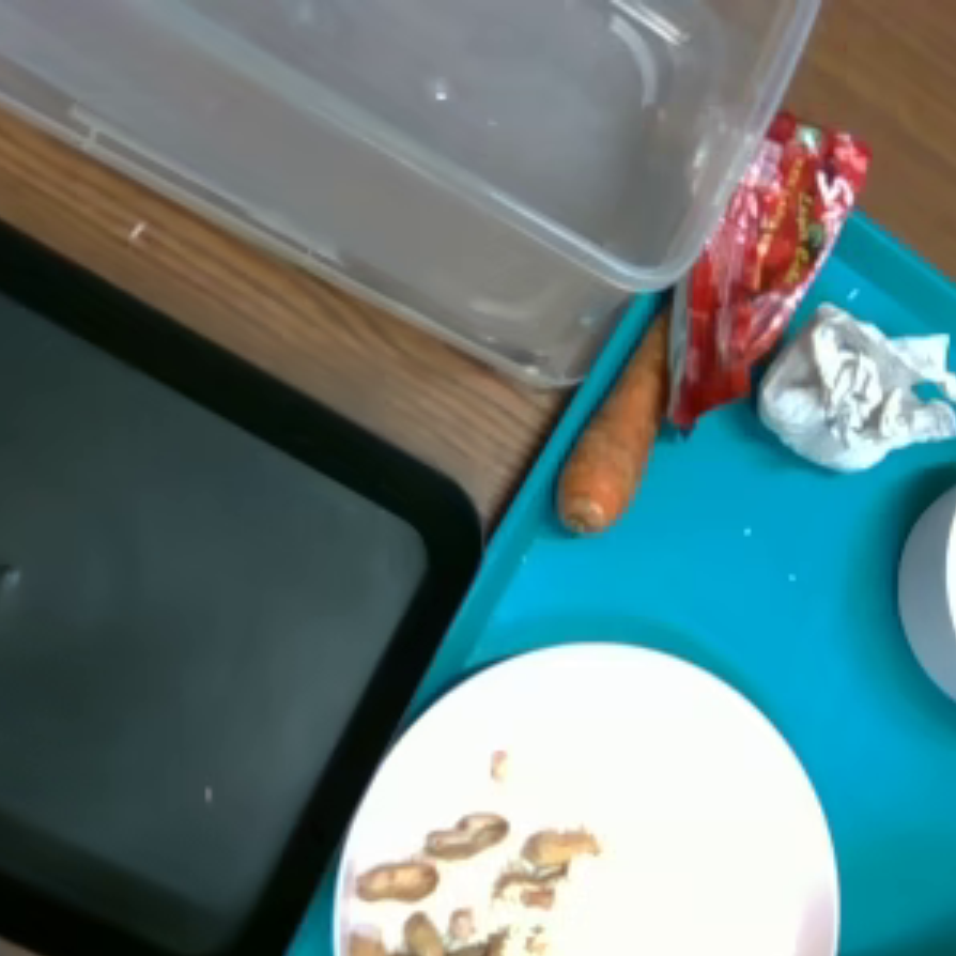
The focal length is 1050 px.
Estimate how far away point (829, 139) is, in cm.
40.2
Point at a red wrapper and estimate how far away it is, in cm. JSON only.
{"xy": [761, 258], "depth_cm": 40.7}
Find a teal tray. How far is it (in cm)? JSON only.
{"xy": [733, 579], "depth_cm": 41.4}
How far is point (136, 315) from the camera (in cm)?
35.0
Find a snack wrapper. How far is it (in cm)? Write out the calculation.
Location: (848, 412)
Endpoints: (846, 469), (881, 336)
Apparent size = sqrt((881 - 846)**2 + (469 - 336)**2) = 138 px
Physical size ~ 5.3 cm
Depth = focal length * physical size / apparent size = 1050 * 5.3 / 138 = 40.3 cm
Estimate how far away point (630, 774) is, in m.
0.384
